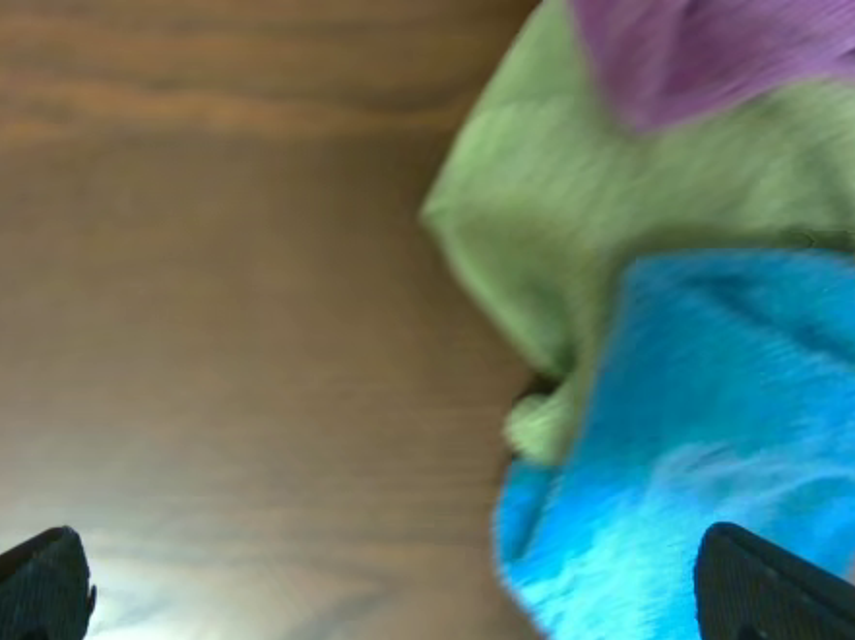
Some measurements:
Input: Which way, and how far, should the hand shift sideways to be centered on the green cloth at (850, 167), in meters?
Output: right: 0.15 meters
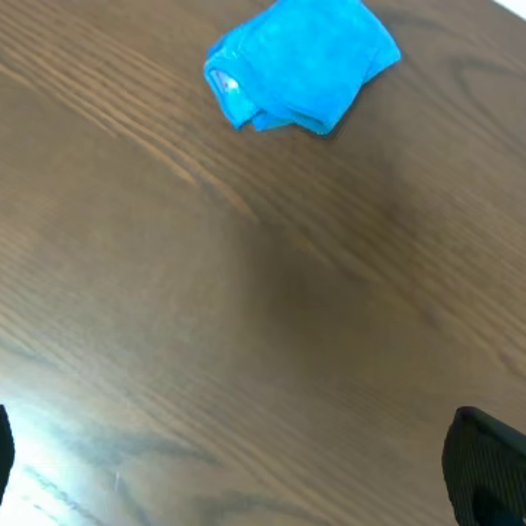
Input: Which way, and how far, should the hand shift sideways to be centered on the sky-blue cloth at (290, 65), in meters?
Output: right: 0.05 meters
